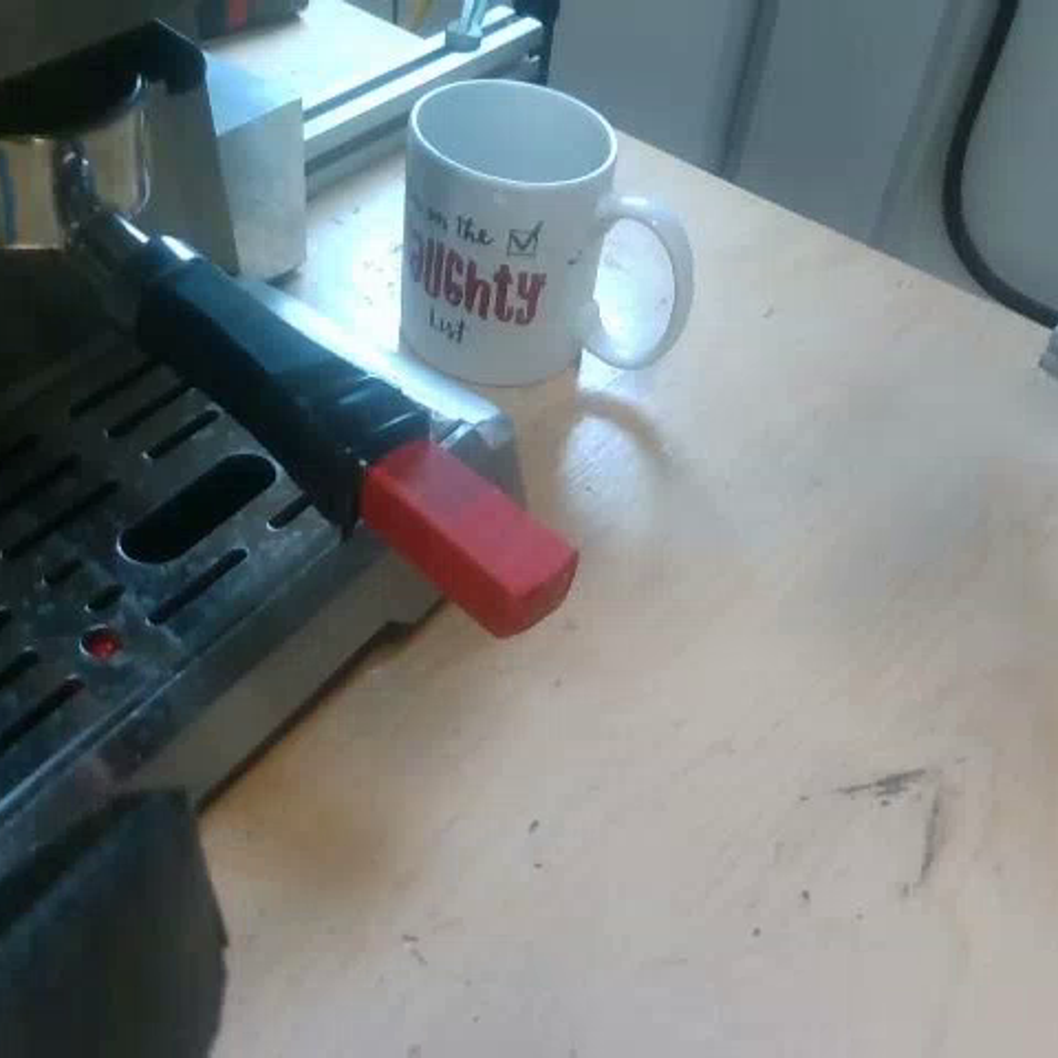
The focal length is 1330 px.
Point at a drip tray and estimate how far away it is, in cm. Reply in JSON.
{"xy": [49, 642], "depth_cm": 35.8}
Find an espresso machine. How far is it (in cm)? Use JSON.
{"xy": [177, 181], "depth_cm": 45.0}
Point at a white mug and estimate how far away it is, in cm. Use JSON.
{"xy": [512, 221], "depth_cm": 49.9}
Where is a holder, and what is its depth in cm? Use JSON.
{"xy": [225, 331], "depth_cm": 30.4}
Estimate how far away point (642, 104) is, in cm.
141.7
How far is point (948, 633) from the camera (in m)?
0.499
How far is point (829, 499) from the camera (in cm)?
54.1
